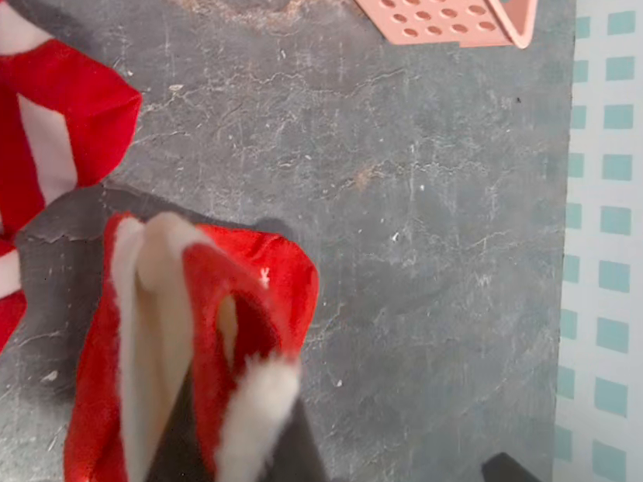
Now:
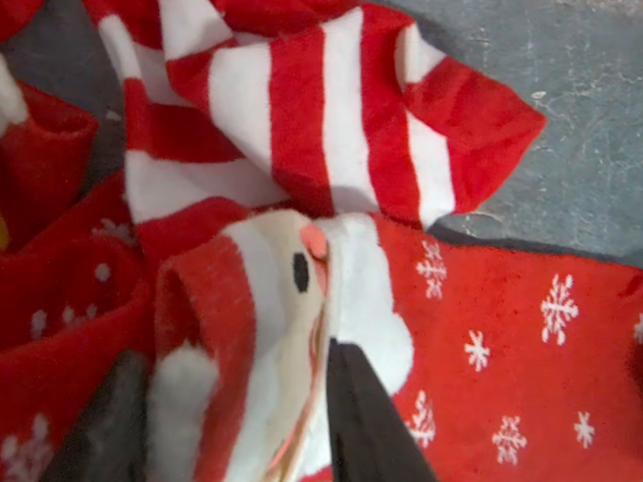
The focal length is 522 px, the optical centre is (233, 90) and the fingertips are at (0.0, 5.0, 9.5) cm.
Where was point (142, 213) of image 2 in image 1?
out of view
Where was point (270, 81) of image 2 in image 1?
out of view
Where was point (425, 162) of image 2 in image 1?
[39, 136]
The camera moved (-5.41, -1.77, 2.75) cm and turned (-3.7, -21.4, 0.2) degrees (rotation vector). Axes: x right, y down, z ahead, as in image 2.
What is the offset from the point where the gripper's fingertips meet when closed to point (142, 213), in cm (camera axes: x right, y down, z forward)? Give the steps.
Match in image 1: out of view, so can't triangulate
Depth ≈ 10.9 cm
Right of the camera ≈ -1.9 cm
Down from the camera ≈ 2.4 cm
From the fingertips = (right, down, depth) - fingertips = (-1.9, 2.4, 10.9) - (0.0, 5.0, 9.5) = (-1.9, -2.6, 1.4) cm
Would the fingertips close on that exact spot? no
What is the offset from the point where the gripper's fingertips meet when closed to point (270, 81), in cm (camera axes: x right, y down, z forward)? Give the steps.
Match in image 1: out of view, so can't triangulate
Depth ≈ 12.4 cm
Right of the camera = (x - centre x) * depth / focal length = (270 - 233) * 12.4 / 522 = 0.9 cm
Down from the camera = (y - centre y) * depth / focal length = (81 - 90) * 12.4 / 522 = -0.2 cm
From the fingertips = (right, down, depth) - fingertips = (0.9, -0.2, 12.4) - (0.0, 5.0, 9.5) = (0.9, -5.2, 2.9) cm
Would the fingertips close on that exact spot? no
